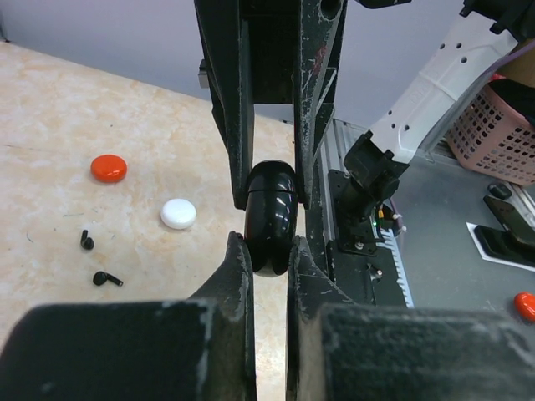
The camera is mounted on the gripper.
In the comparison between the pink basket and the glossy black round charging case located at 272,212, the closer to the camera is the glossy black round charging case.
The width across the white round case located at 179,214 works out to 1.9 inches.
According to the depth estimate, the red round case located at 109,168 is 18.8 inches from the camera.
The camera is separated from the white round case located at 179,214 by 18.0 inches.
